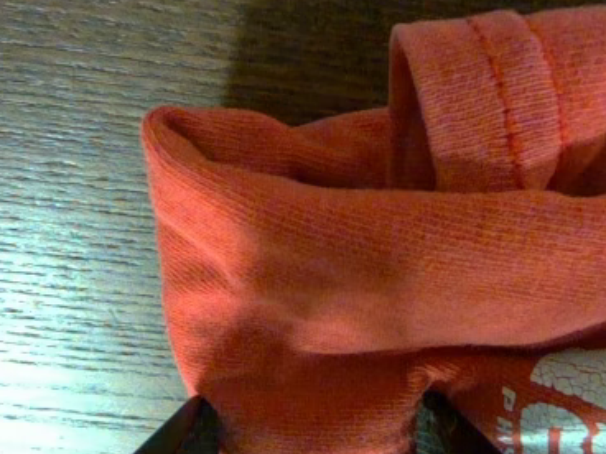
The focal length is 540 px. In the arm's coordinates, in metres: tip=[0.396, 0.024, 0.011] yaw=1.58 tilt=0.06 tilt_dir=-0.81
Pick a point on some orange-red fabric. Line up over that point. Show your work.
Orange-red fabric: pixel (540, 240)
Going straight down, the gripper lands at: (316, 421)
Error right in the picture ≈ 0.029 m
Error up in the picture ≈ 0.042 m
Picture right, in the arm's axes = (cos(yaw), sin(yaw)) = (cos(1.58), sin(1.58)) = (-0.009, 1.000)
Picture up, in the arm's axes = (-sin(yaw), cos(yaw)) = (-1.000, -0.009)
Move = error right × picture right + error up × picture up = 0.029 × (-0.009, 1.000) + 0.042 × (-1.000, -0.009) = (-0.042, 0.029) m
New position = tip + move = (0.396, 0.024) + (-0.042, 0.029) = (0.354, 0.053) m
Length of the move = √((-0.042)² + 0.029²) = 0.051 m
Already lined up (within 0.02 m)? 0.051 ≥ 0.02, so no
